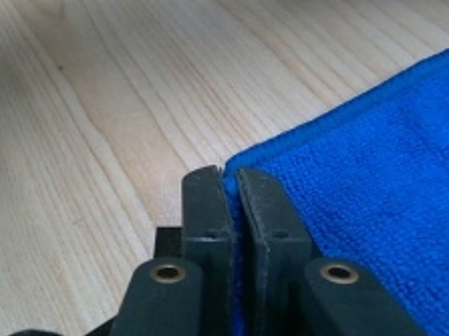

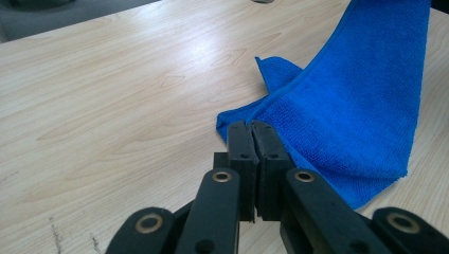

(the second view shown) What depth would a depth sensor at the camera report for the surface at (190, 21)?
35.1cm
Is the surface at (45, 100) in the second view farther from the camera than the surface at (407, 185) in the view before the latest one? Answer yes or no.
yes
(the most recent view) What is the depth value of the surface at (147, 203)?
18.1cm
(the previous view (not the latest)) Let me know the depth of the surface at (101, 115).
14.9cm
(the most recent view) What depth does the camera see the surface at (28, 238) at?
16.1cm
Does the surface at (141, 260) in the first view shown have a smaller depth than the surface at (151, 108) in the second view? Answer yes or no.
yes
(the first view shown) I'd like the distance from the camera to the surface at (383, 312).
6.2cm
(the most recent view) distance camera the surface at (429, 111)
26.3cm
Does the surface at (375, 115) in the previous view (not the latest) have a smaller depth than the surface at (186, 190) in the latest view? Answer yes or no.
yes
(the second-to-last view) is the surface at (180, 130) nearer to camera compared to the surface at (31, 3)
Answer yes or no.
yes
